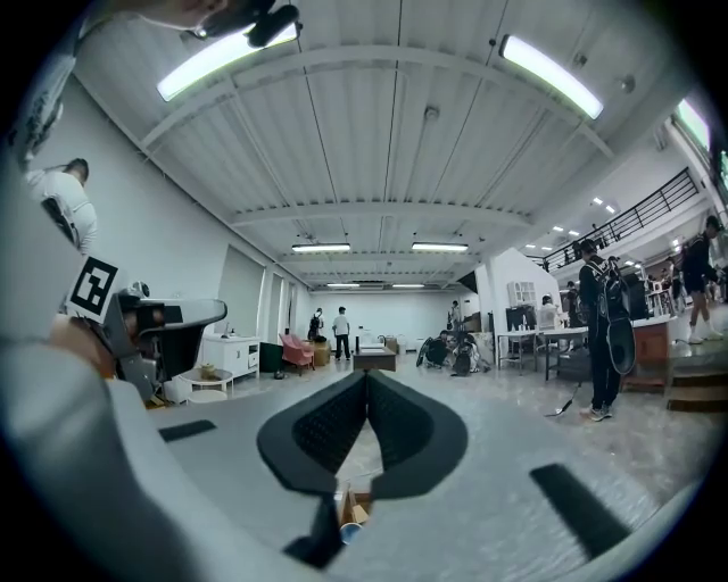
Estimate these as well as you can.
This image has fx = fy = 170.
Between the spot at (361, 319) and the spot at (245, 264), the lens is nearest to the spot at (245, 264).
Between the spot at (496, 277) and the spot at (373, 143), the lens is nearest to the spot at (373, 143).
Between the spot at (355, 235) and the spot at (498, 196), the lens is nearest to the spot at (498, 196).
In this image, the depth of the spot at (340, 248) is roughly 3.27 metres.
The segment joining the spot at (496, 277) and the spot at (355, 235) has a length of 3.62 metres.
The distance of the spot at (245, 264) from the spot at (361, 319) is about 3.78 metres.
